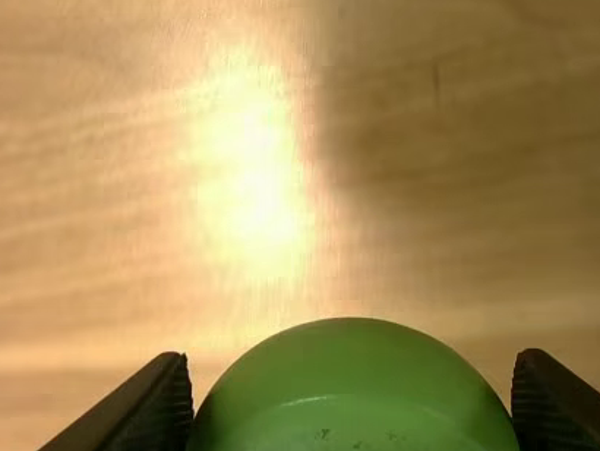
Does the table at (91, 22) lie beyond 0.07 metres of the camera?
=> yes
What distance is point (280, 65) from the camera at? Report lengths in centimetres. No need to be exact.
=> 14 centimetres, roughly.
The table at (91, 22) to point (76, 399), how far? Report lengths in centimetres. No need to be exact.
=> 13 centimetres
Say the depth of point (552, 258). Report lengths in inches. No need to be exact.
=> 6 inches or so.
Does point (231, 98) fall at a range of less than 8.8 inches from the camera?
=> yes
